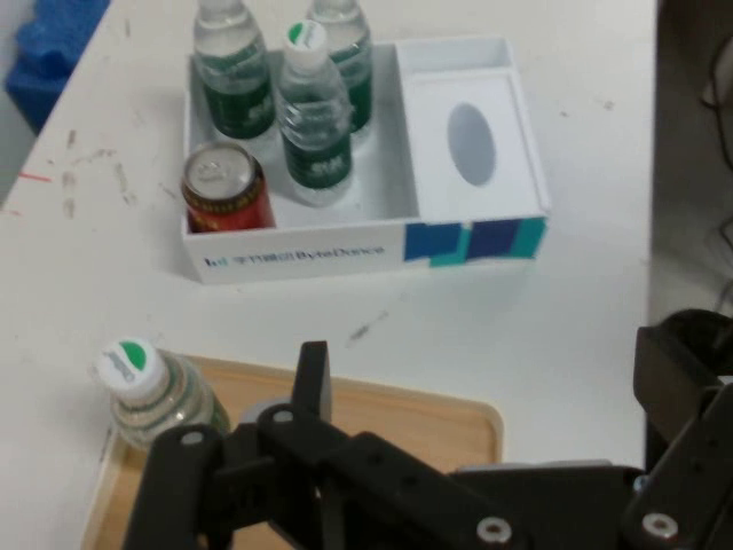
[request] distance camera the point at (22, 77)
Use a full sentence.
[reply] The camera's distance to the point at (22, 77) comes out to 82.6 cm.
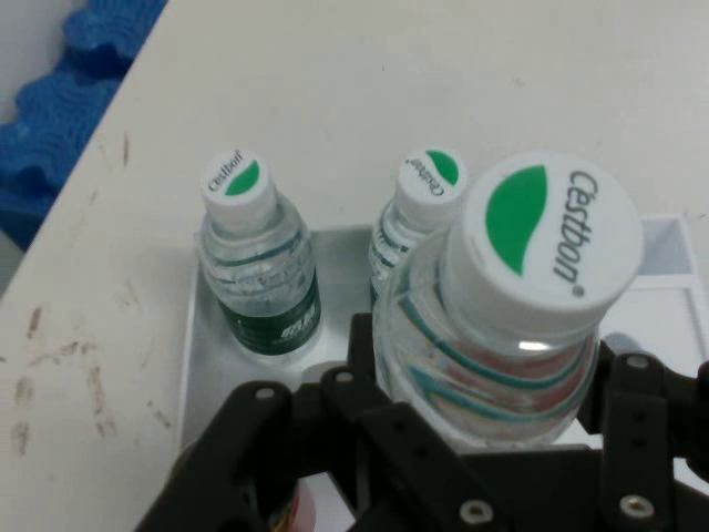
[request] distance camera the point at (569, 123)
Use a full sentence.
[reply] The camera's distance to the point at (569, 123) comes out to 53.7 cm.
